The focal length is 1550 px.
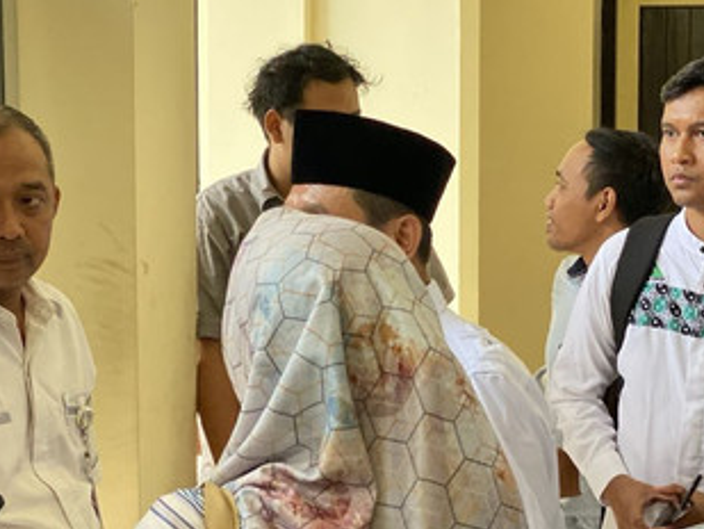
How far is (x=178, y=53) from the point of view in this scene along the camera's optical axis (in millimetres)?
3138

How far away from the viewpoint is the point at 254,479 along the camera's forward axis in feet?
5.76

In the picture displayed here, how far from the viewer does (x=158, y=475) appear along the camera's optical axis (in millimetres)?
3138

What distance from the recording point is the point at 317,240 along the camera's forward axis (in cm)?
184

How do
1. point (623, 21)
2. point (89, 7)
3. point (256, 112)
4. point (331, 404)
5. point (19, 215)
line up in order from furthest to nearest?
point (623, 21)
point (256, 112)
point (89, 7)
point (19, 215)
point (331, 404)

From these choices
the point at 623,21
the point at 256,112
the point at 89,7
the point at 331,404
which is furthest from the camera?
the point at 623,21

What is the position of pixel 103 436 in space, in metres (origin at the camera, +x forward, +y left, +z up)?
(2.99, 0.48, -0.33)

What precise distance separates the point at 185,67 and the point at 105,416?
0.74m

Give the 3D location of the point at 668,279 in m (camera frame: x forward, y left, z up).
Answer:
(3.06, -0.62, -0.03)

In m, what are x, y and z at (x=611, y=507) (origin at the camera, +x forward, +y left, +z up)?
(2.98, -0.50, -0.46)

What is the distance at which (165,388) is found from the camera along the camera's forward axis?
3.15 metres

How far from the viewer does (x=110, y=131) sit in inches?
116

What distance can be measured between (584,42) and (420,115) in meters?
1.87

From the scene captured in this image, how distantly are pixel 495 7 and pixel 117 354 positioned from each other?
4440mm

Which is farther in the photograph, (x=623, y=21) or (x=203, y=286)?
(x=623, y=21)

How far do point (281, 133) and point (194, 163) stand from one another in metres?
0.27

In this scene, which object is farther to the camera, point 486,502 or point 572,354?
point 572,354

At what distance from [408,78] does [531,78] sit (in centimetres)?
180

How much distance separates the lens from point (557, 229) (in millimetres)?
3548

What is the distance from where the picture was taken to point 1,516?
2.24m

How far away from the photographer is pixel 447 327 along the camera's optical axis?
260 centimetres

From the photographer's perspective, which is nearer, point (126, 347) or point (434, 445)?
point (434, 445)

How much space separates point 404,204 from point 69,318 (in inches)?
28.0
